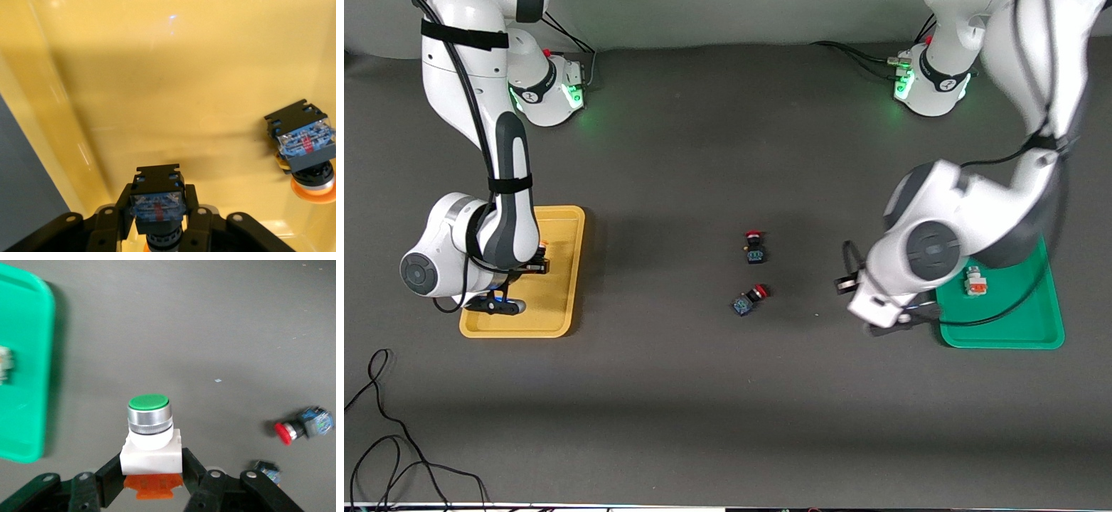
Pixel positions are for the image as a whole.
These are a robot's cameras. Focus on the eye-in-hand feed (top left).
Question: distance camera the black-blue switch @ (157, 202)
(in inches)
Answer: 4.8 inches

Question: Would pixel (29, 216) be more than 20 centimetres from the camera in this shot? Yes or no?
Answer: yes

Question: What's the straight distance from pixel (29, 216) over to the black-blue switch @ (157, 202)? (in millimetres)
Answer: 212 millimetres

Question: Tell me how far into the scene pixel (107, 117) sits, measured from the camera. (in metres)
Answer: 0.168 metres

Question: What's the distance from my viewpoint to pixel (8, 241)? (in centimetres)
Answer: 27.2 centimetres

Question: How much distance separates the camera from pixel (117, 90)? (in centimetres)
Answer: 15.6 centimetres

